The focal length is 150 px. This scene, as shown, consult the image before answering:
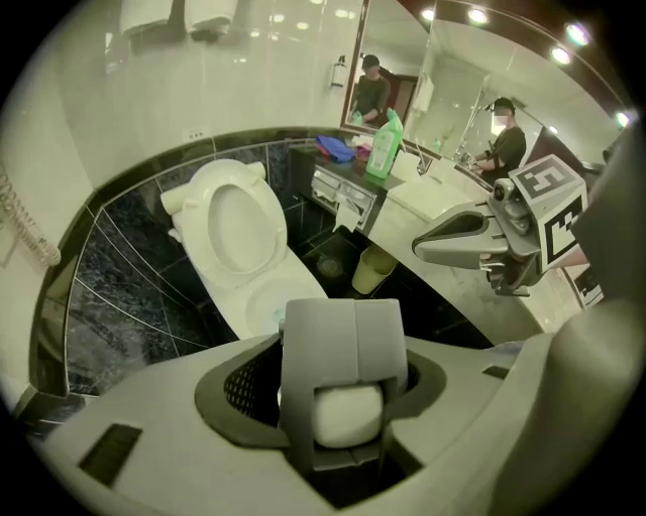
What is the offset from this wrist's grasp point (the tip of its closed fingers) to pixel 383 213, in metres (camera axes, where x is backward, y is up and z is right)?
(-0.394, 0.203, 0.216)

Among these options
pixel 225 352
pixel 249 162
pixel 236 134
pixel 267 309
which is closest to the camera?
pixel 225 352

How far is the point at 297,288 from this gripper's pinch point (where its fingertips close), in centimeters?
60.7

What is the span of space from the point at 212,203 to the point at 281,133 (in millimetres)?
461

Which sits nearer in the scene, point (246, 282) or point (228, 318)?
point (228, 318)

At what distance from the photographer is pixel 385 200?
1.546ft

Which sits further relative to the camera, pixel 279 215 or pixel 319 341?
pixel 279 215

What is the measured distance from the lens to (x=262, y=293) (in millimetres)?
667

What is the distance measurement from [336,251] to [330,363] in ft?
4.151

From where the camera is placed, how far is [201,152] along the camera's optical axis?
40.3cm

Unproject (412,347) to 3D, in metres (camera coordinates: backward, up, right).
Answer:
(-0.063, -0.046, 0.047)

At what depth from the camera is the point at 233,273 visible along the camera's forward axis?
1.610 feet

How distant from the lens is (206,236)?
1.257 feet

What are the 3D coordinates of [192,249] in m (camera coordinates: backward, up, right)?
(-0.377, 0.018, -0.377)

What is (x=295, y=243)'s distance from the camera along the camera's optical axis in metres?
1.222

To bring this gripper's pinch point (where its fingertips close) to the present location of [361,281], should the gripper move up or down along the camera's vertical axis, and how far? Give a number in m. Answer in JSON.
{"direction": "down", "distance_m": 0.116}

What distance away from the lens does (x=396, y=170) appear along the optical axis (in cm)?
54.3

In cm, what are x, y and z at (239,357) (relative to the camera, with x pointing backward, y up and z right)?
(-6.0, -4.9, -3.8)

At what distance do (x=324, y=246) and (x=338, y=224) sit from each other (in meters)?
0.697

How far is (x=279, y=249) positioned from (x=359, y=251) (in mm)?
891

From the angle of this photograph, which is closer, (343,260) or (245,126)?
(245,126)

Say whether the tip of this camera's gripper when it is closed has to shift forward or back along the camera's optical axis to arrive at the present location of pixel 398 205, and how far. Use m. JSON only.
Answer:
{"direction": "forward", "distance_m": 0.336}

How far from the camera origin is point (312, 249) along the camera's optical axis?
1302 mm

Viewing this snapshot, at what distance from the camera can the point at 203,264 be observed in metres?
0.421

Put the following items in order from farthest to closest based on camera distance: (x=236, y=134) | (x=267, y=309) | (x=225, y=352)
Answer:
(x=267, y=309), (x=236, y=134), (x=225, y=352)

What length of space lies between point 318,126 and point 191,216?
74.1cm

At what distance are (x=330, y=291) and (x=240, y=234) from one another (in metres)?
0.741
